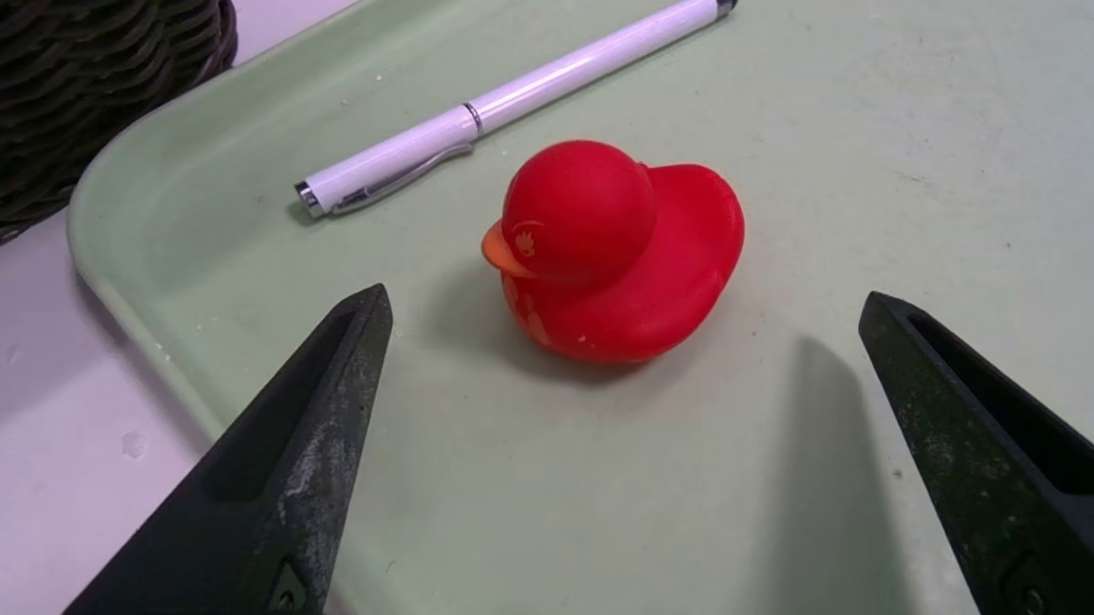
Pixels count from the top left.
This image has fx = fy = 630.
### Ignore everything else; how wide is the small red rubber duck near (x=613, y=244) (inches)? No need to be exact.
2

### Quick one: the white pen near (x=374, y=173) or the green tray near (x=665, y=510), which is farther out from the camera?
white pen

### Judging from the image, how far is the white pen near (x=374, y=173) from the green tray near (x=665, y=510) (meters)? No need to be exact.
0.10

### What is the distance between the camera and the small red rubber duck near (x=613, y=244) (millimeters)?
109

